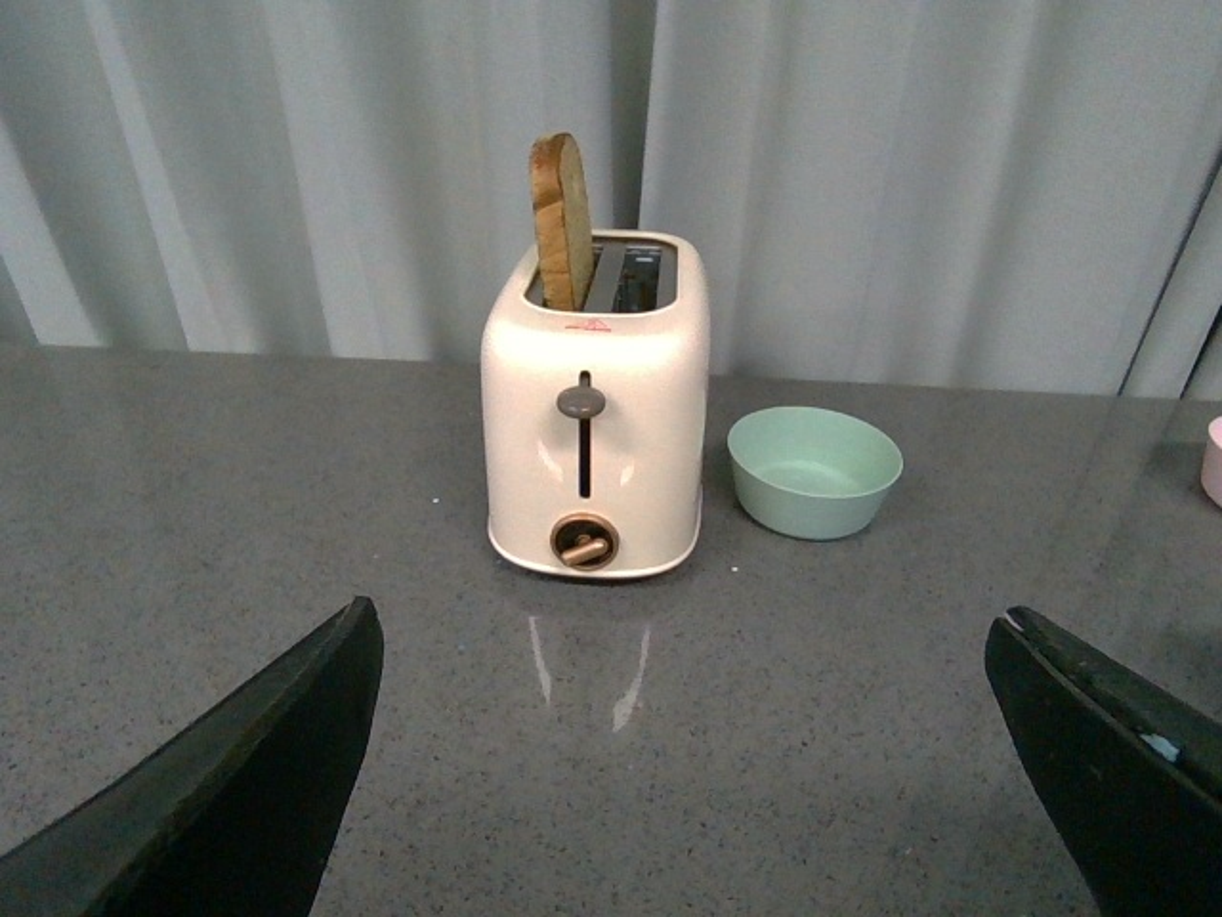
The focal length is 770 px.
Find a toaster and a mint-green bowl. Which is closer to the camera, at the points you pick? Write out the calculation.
Toaster: at (596, 392), depth ≈ 38.3 cm
Mint-green bowl: at (816, 469), depth ≈ 58.6 cm
Compare the depths: 38.3 < 58.6
Closer: toaster
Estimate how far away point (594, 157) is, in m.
0.623
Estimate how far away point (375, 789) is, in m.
0.350
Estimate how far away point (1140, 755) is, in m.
0.074
